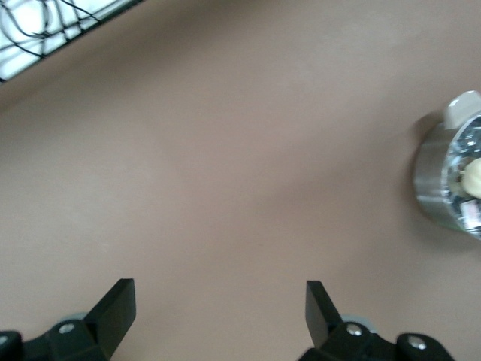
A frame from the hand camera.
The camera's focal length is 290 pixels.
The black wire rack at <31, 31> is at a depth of 47.0 centimeters.
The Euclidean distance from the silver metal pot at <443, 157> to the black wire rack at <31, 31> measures 72.7 centimeters.
